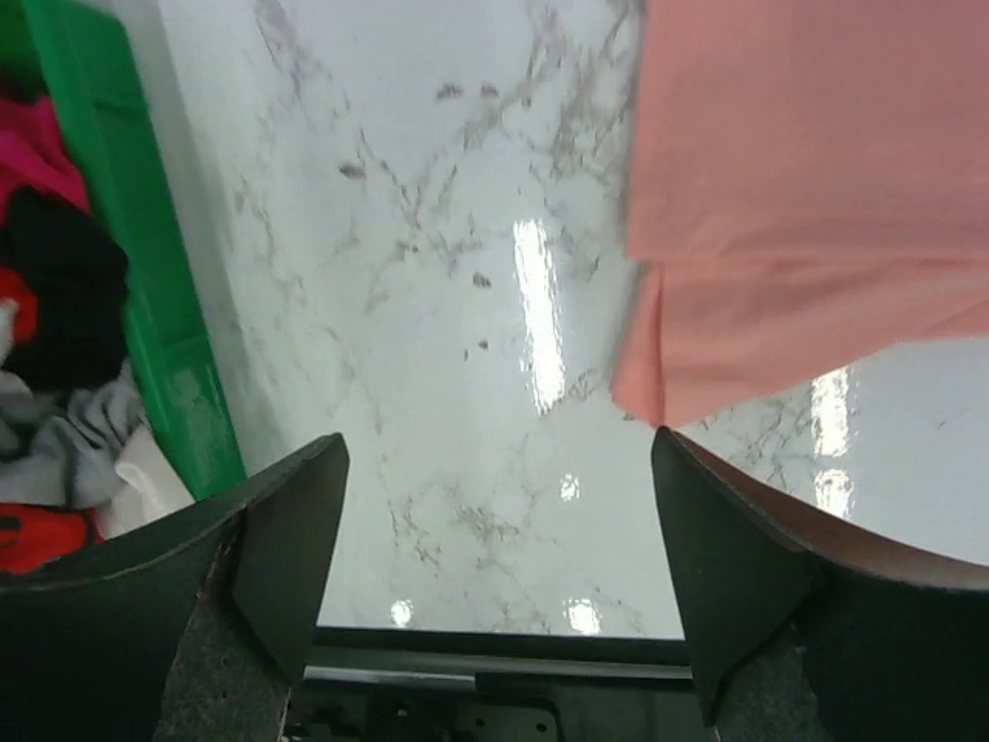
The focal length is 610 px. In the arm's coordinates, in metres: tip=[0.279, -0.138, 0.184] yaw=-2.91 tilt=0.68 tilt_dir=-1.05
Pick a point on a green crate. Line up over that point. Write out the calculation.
Green crate: pixel (64, 47)
Where the gripper would land: (575, 336)
Gap right in the image ≈ -0.223 m
Gap up in the image ≈ 0.135 m
Image right, in the arm's axes = (cos(yaw), sin(yaw)) = (cos(-2.91), sin(-2.91)) = (-0.973, -0.230)
Image up, in the arm's axes = (-sin(yaw), cos(yaw)) = (0.230, -0.973)
Move = gap right × image right + gap up × image up = -0.223 × (-0.973, -0.230) + 0.135 × (0.230, -0.973) = (0.248, -0.080) m
New position = tip + move = (0.279, -0.138) + (0.248, -0.080) = (0.527, -0.218) m
Length of the move = √(0.248² + (-0.080)²) = 0.261 m
Lined up before the move (within 0.02 m)? 0.261 ≥ 0.02, so no
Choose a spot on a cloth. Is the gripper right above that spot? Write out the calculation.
Cloth: pixel (59, 251)
Where the gripper would land: (575, 336)
Gap right in the image ≈ -0.217 m
Gap up in the image ≈ 0.046 m
Image right, in the arm's axes = (cos(yaw), sin(yaw)) = (cos(-2.91), sin(-2.91)) = (-0.973, -0.230)
Image up, in the arm's axes = (-sin(yaw), cos(yaw)) = (0.230, -0.973)
Move = gap right × image right + gap up × image up = -0.217 × (-0.973, -0.230) + 0.046 × (0.230, -0.973) = (0.222, 0.005) m
New position = tip + move = (0.279, -0.138) + (0.222, 0.005) = (0.501, -0.133) m
Length of the move = √(0.222² + 0.005²) = 0.222 m
Lined up (within 0.02 m)? 0.222 ≥ 0.02, so no
